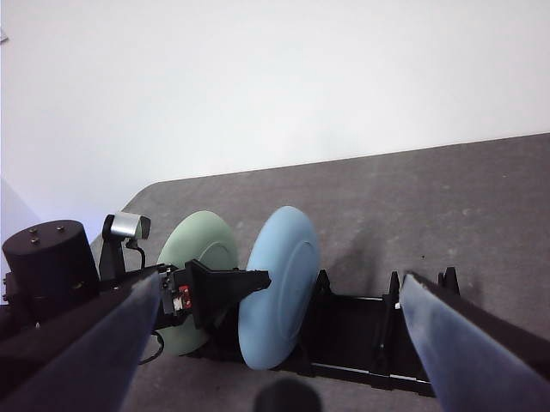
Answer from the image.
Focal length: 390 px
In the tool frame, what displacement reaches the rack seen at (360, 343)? Right: 4.0 inches, down: 10.7 inches, forward: 11.0 inches.
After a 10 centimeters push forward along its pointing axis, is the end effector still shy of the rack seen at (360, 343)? Yes.
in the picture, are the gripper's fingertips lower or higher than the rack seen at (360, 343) Higher.
